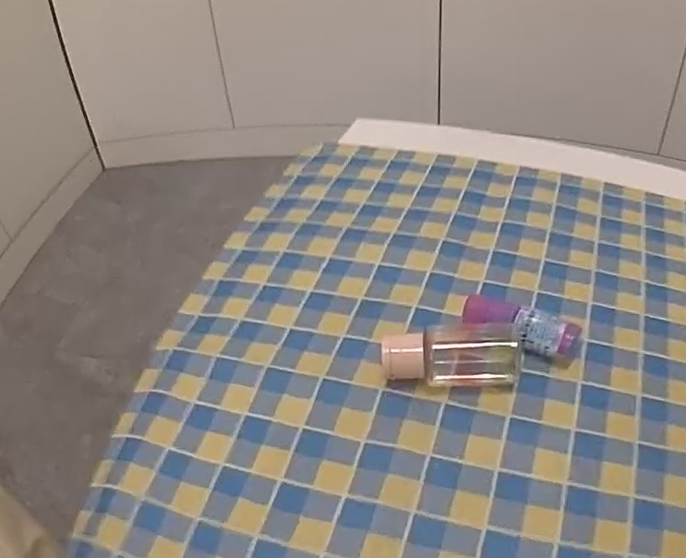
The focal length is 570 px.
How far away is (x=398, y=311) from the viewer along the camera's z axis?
291mm

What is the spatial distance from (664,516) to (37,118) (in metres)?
1.43

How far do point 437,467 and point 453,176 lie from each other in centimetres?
21.5

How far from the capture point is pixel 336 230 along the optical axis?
1.138ft

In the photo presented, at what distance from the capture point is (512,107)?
1080mm

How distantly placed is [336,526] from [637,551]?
0.403ft

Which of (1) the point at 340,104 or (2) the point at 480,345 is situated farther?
(1) the point at 340,104

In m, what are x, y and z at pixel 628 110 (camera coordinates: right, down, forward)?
(0.537, -0.362, 0.997)

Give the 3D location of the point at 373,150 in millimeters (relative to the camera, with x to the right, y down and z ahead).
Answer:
(19, -95, 413)

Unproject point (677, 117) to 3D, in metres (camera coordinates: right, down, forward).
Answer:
(0.634, -0.359, 0.966)

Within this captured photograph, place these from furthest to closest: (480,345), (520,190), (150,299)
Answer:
(150,299) > (520,190) > (480,345)

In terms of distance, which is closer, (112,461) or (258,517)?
(258,517)

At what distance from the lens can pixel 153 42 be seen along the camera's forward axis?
1.16m

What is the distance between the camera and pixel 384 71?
1104mm

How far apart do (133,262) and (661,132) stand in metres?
1.10

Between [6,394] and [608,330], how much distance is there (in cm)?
108.2

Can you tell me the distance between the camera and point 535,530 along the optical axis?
19.6 centimetres

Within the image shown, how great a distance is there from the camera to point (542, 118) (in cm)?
107.7

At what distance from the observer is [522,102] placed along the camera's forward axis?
3.496 ft

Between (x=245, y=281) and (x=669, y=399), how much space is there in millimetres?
235

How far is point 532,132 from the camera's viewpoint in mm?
1103

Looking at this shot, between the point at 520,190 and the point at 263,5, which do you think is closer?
the point at 520,190

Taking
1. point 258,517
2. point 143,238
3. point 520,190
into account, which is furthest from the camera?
point 143,238
